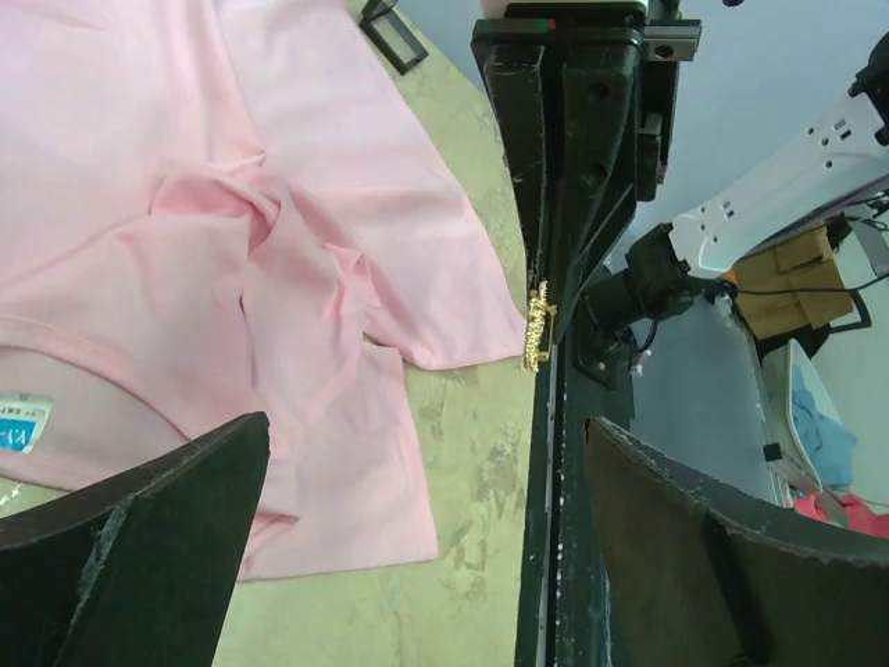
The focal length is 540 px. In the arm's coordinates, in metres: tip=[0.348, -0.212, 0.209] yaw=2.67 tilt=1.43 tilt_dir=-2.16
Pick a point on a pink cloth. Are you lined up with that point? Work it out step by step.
Pink cloth: at (232, 209)
Where the gripper would land if it went straight down: (189, 541)
Error right in the picture ≈ -0.030 m (measured in the arm's xy plane; from this camera angle, the point appears right of the landing spot)
Error up in the picture ≈ 0.193 m
Picture right, in the arm's axes = (cos(yaw), sin(yaw)) = (cos(2.67), sin(2.67)) = (-0.891, 0.454)
Picture up, in the arm's axes = (-sin(yaw), cos(yaw)) = (-0.454, -0.891)
Move = error right × picture right + error up × picture up = -0.030 × (-0.891, 0.454) + 0.193 × (-0.454, -0.891) = (-0.061, -0.186) m
New position = tip + move = (0.348, -0.212) + (-0.061, -0.186) = (0.287, -0.398) m
Length of the move = √((-0.061)² + (-0.186)²) = 0.196 m
Lined up (within 0.02 m)? 0.196 ≥ 0.02, so no
